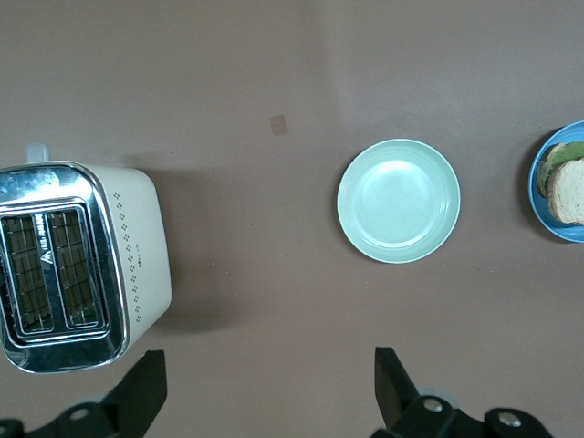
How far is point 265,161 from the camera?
0.572m

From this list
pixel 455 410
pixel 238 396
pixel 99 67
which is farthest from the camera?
pixel 238 396

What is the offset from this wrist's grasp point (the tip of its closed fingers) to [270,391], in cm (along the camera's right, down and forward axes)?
(-3.2, 23.2, 45.2)

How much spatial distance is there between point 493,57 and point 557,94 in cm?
12.4

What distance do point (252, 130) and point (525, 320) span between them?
0.569m

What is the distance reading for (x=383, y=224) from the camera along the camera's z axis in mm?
580

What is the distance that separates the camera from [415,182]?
57.5 centimetres

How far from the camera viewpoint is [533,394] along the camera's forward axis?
62.7 centimetres

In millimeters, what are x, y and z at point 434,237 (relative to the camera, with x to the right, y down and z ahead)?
(228, 24, 576)

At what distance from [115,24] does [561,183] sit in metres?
0.728

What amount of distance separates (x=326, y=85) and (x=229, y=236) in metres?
0.290

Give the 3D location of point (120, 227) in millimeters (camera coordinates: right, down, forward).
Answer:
(-210, 6, 424)

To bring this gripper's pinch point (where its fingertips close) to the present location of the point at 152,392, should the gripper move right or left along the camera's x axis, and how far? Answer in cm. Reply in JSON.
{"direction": "left", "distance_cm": 4.5}

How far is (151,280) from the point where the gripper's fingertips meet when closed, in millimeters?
373

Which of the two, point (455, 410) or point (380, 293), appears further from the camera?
point (380, 293)

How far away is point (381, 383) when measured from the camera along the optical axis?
0.447 feet

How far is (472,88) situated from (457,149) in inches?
3.86

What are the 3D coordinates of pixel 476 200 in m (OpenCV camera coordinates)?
(0.303, -0.038, 0.587)

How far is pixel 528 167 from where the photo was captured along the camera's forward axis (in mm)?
583

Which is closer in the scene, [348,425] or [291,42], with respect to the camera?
[291,42]

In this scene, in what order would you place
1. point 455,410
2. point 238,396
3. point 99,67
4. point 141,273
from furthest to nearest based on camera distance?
point 238,396
point 99,67
point 141,273
point 455,410

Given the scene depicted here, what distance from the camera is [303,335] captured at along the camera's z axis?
1.988 ft

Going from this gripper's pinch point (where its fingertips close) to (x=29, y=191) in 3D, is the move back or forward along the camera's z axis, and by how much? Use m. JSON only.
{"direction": "forward", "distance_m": 0.223}

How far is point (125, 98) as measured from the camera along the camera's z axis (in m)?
0.557

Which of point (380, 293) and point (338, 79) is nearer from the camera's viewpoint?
point (338, 79)

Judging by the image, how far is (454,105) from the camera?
0.569 meters

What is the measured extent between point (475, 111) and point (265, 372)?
1.841 feet
